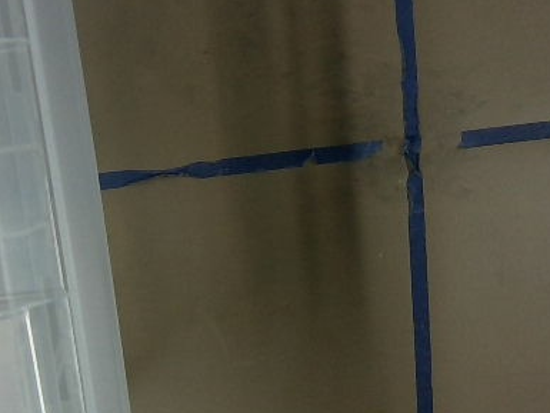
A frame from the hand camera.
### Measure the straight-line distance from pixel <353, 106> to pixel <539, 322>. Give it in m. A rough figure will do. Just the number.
0.18

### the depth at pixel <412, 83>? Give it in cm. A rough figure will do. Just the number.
39

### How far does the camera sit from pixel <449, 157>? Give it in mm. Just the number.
403

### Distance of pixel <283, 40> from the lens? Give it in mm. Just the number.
381

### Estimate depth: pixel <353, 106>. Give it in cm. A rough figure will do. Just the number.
39

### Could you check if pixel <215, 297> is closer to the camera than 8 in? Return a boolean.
False

